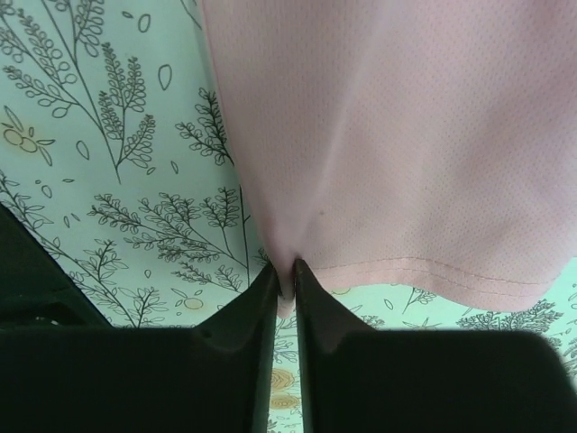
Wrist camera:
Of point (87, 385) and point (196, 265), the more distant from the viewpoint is point (196, 265).
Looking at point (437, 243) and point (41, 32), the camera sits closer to point (41, 32).
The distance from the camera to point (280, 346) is 201mm.
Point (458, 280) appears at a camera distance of 155mm.
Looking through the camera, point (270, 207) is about 123mm away.
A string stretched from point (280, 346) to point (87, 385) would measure 180mm.
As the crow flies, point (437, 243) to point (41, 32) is 144mm.
